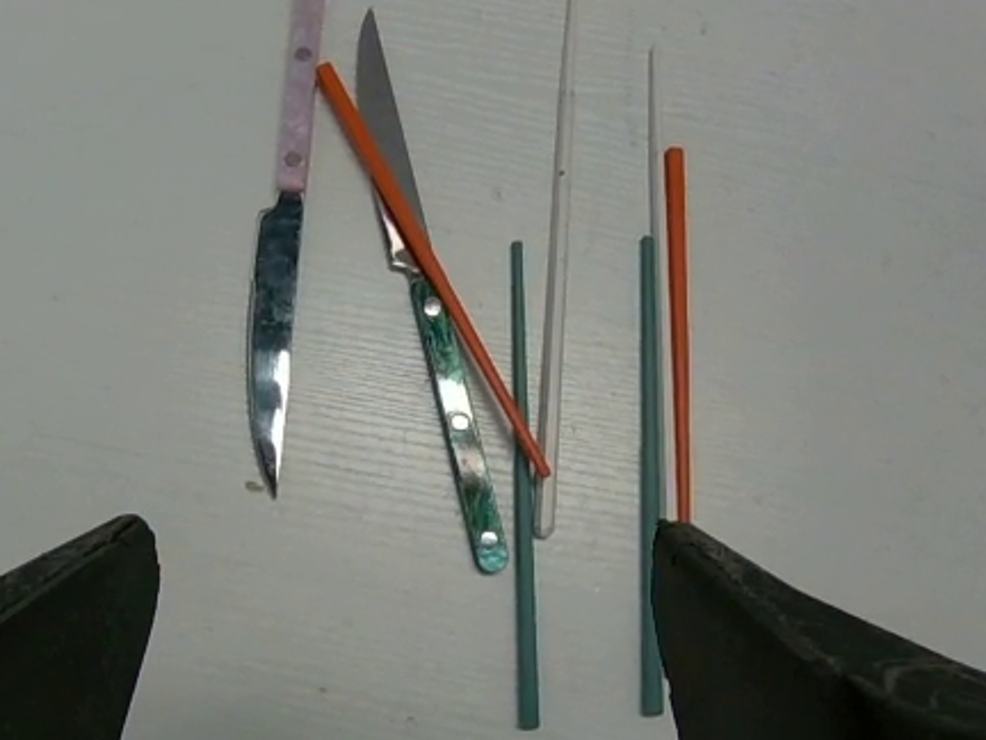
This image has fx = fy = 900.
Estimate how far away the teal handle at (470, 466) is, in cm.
34.6
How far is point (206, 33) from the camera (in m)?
0.364
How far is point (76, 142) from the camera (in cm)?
35.2
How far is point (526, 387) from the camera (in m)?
0.349
